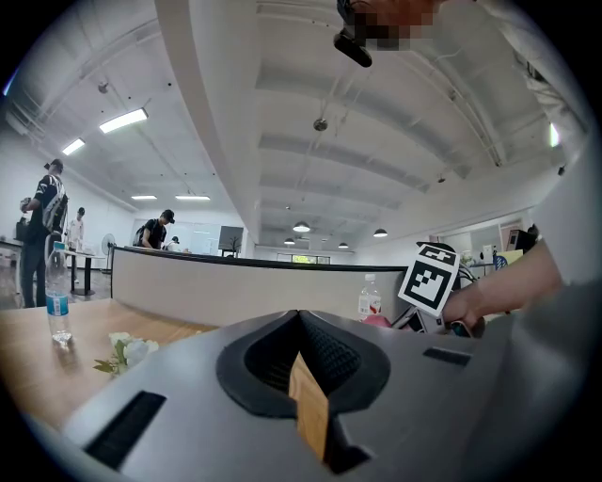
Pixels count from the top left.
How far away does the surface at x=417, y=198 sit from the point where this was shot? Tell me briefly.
13.3 feet, roughly.
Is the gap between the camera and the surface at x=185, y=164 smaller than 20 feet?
Yes
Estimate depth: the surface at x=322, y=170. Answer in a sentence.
The camera is 11.8 feet from the surface at x=322, y=170.
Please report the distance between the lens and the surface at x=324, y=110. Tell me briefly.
About 5.0 feet from the camera.
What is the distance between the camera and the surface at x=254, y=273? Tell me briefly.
Approximately 1.6 feet.
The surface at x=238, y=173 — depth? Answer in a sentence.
It's roughly 6.8 feet from the lens.
